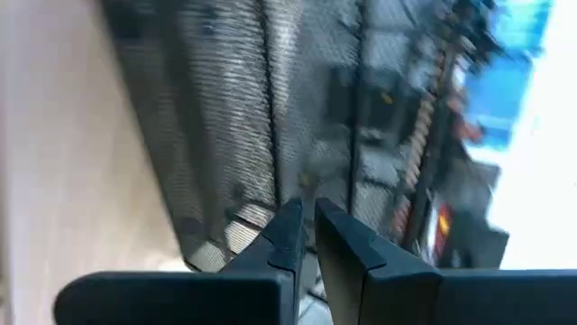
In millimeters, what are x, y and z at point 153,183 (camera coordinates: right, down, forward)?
(-79, 13, 174)

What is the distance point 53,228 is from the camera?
0.14 m

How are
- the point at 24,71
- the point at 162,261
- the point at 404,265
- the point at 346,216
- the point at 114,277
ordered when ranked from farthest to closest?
the point at 162,261 → the point at 24,71 → the point at 346,216 → the point at 404,265 → the point at 114,277

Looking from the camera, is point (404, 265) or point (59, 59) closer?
point (404, 265)

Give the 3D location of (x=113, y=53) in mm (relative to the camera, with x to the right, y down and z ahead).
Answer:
(-81, -50, 136)

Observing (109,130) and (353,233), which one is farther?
(109,130)

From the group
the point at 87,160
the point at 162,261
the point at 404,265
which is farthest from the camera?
the point at 162,261

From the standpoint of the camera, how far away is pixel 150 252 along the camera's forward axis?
7.29 inches

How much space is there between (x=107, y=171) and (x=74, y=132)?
2.5 centimetres

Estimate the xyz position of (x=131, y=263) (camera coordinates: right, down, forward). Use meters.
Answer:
(-0.094, 0.061, 0.176)

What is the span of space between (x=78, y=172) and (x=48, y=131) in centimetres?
2.3

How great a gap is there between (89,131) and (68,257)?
6.4cm

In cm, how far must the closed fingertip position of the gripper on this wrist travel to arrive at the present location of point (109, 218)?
11.7

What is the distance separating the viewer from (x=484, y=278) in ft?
0.11

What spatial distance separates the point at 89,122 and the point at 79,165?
21mm

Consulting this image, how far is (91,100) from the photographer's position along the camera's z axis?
0.440ft

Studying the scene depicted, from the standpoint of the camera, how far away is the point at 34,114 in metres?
0.12

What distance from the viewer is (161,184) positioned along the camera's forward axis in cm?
17.9

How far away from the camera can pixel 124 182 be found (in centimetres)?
15.9

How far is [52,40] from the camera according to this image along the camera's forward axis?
11.7 centimetres

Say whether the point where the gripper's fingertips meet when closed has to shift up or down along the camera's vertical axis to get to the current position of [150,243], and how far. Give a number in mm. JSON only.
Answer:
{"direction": "down", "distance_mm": 33}

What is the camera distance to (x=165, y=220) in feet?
0.62

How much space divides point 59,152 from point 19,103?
0.02 m

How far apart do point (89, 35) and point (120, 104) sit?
3.2 cm

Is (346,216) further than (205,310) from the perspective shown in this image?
Yes

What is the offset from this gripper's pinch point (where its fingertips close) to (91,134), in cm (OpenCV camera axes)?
(-10.3, -3.1, 2.9)

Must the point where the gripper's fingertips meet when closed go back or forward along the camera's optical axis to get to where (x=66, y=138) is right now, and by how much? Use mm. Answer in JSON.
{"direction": "forward", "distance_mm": 21}
